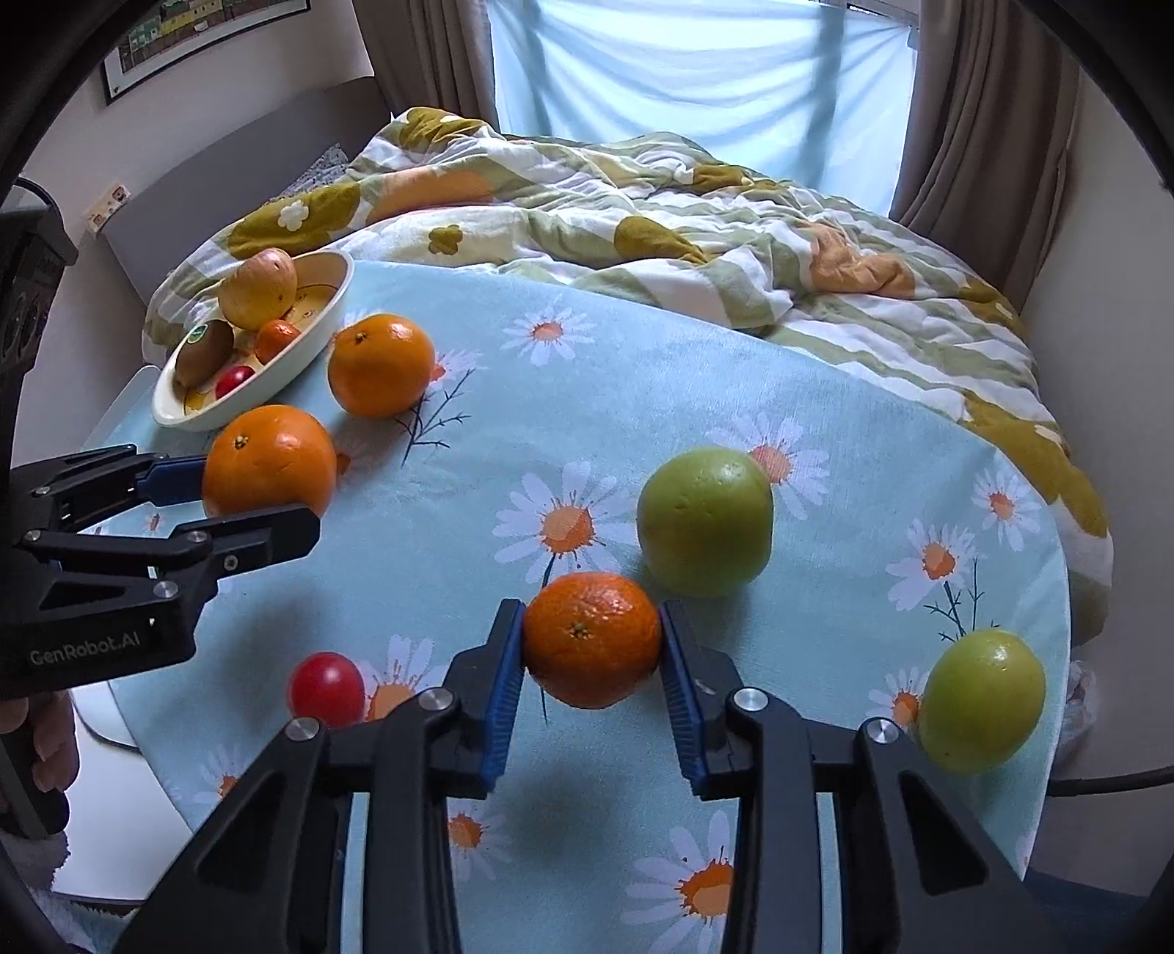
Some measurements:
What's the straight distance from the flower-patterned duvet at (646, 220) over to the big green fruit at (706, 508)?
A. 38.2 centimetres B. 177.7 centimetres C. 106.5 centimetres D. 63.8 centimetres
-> D
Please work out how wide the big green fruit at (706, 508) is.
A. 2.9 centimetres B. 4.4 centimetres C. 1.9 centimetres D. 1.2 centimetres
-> B
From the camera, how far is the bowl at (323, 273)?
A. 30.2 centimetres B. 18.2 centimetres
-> A
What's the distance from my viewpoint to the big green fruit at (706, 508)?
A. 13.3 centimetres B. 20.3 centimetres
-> A
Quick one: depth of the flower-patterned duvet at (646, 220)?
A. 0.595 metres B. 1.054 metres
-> A
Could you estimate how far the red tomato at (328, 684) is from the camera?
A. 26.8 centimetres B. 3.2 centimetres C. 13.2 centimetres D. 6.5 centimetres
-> C
